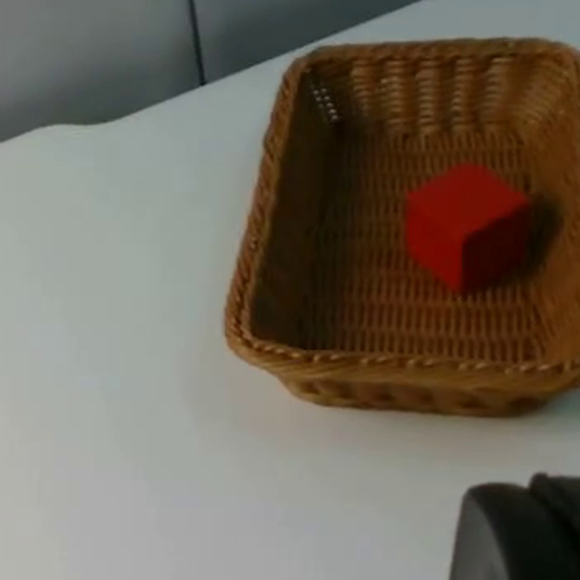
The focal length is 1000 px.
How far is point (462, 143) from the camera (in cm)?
71.0
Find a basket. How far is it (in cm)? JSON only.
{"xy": [280, 163], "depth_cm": 64.1}
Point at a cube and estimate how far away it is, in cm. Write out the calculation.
Location: (462, 224)
Opposite edges: (417, 187), (517, 265)
Size in the image = sqrt((517 - 417)^2 + (265 - 187)^2) = 127 px
Actual size ≈ 7.5 cm
Depth = focal length * actual size / size in the image = 1000 * 7.5 / 127 = 59.1 cm
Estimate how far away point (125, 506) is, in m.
0.548
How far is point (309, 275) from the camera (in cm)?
64.0
